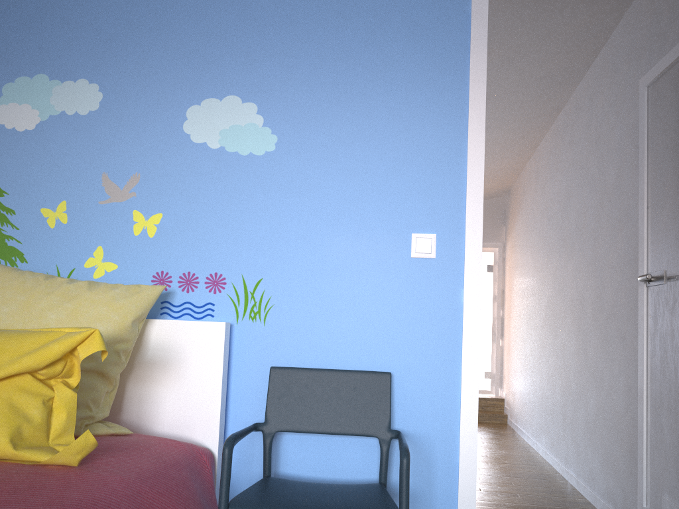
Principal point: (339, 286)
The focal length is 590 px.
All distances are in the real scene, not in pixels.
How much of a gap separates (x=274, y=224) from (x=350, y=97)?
50cm

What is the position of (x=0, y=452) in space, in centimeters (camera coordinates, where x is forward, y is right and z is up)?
(130, -75, -37)

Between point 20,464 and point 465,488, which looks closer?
point 20,464

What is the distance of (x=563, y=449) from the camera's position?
4.75 meters

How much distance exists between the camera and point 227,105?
206 cm

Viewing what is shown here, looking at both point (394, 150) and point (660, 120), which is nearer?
point (394, 150)

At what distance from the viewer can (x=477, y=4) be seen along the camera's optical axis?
1.96 meters

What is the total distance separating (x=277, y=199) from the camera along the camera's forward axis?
201 centimetres

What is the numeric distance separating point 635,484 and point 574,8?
108 inches

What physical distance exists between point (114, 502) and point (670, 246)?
2357 millimetres

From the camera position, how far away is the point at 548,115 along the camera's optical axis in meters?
5.25

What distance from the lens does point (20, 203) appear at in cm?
213

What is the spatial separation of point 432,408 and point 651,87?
6.42ft

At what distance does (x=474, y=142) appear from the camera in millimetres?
1928

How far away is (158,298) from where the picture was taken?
203cm

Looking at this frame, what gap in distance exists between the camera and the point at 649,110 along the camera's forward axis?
275cm

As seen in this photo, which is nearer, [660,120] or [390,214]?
[390,214]

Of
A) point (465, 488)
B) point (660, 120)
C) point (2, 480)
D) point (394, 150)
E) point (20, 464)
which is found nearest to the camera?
point (2, 480)

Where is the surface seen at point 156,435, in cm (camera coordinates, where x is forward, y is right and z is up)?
(191, -59, -48)

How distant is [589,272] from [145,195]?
3273 mm

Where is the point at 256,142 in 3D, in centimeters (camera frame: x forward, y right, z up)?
(203, -29, 50)

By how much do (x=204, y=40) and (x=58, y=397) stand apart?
1341 mm

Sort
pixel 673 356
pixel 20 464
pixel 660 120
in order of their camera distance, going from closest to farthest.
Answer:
pixel 20 464 < pixel 673 356 < pixel 660 120
